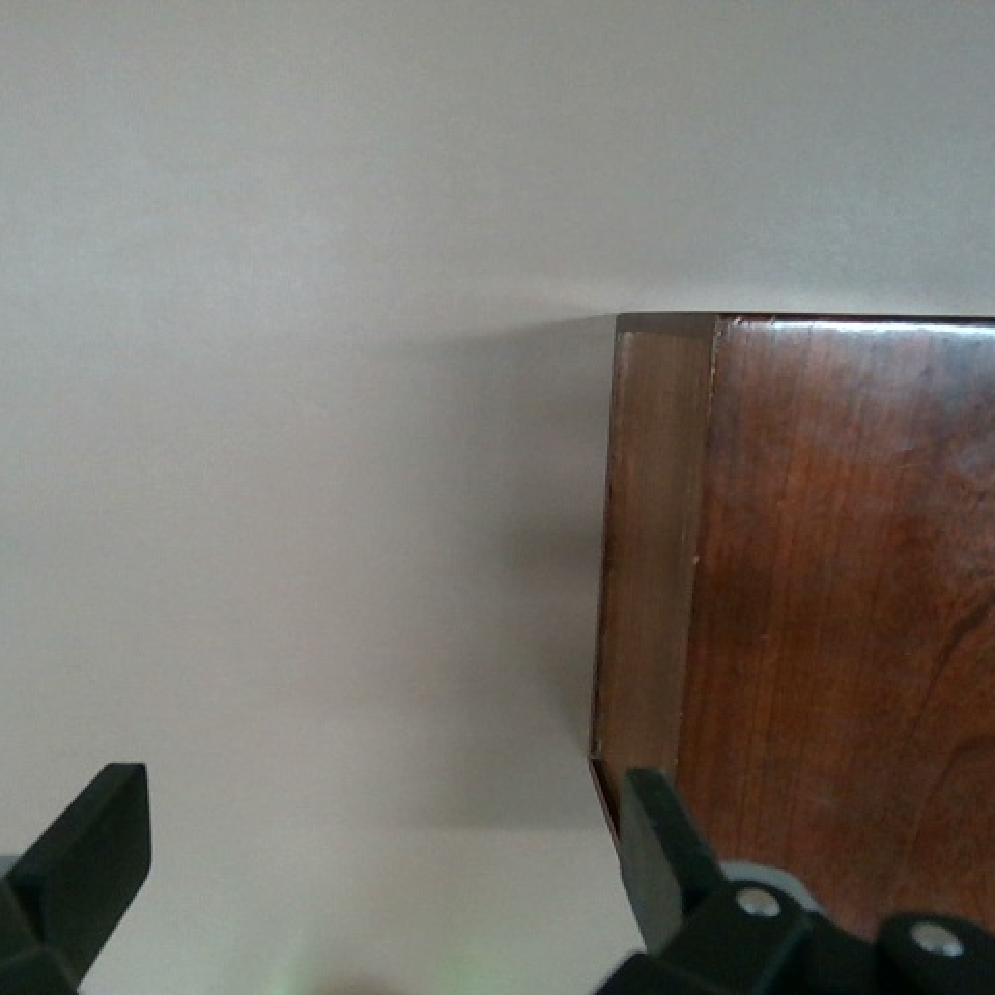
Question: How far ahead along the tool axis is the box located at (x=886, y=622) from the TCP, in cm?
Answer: 22.0

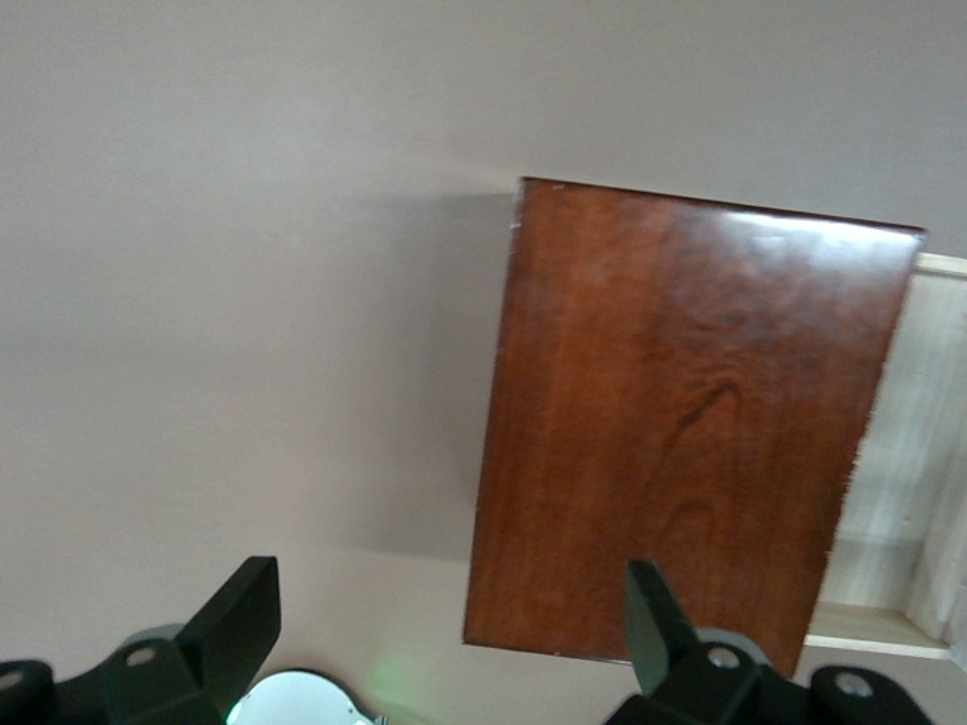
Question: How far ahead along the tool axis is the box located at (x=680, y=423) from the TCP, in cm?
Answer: 23.7

